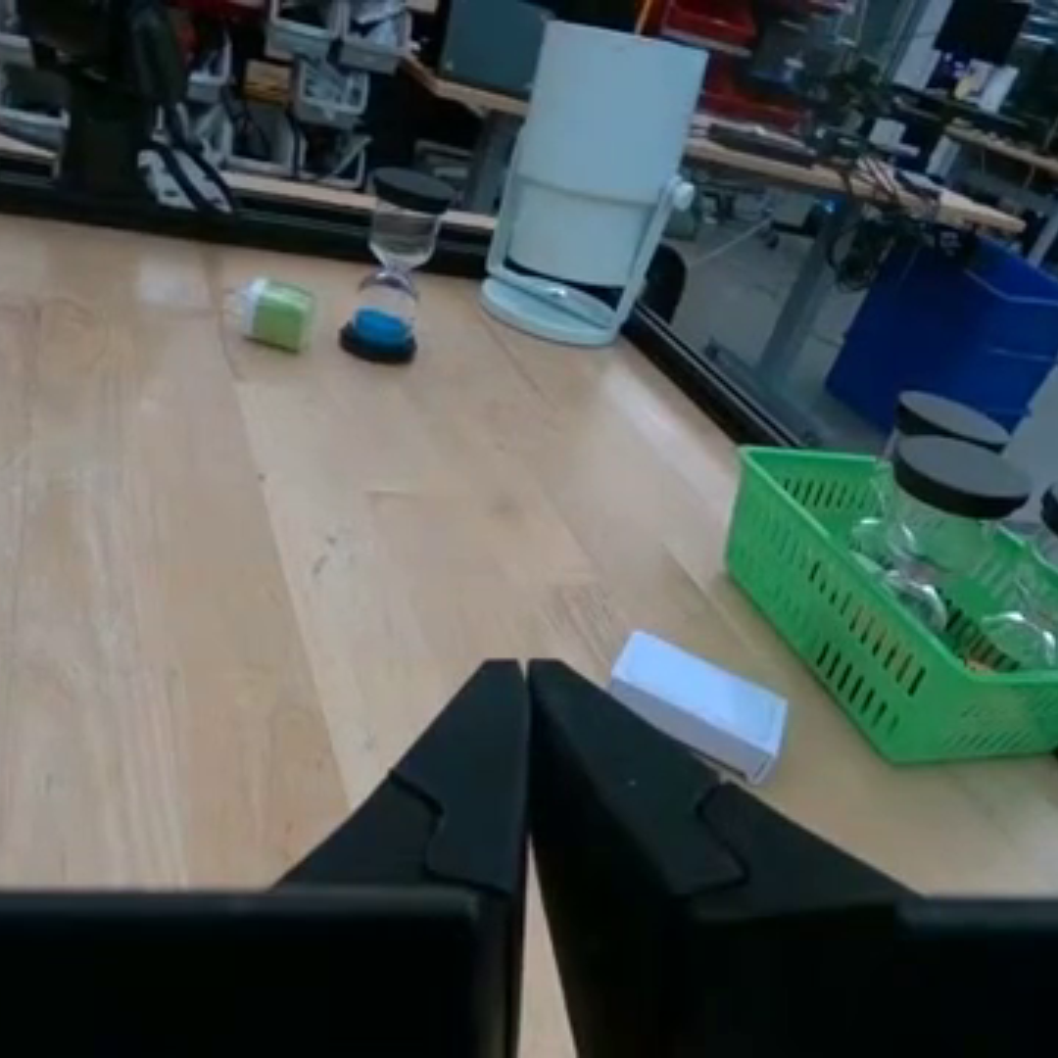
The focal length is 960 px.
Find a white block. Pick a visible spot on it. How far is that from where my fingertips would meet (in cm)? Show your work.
Where the fingertips would meet: pixel (523, 696), depth ~ 10.9 cm
White block: pixel (700, 700), depth ~ 33.2 cm
Forward = object depth - fingertip depth = 33.2 - 10.9 = 22.3 cm
Right of the fingertips ~ 8.3 cm
Down from the fingertips ~ 3.9 cm
Total distance = sqrt(forward**2 + right**2 + down**2) = sqrt(22.3**2 + 8.3**2 + 3.9**2) = 24.1 cm
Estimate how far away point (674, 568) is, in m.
0.436
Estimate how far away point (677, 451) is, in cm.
54.7
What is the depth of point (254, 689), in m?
0.309
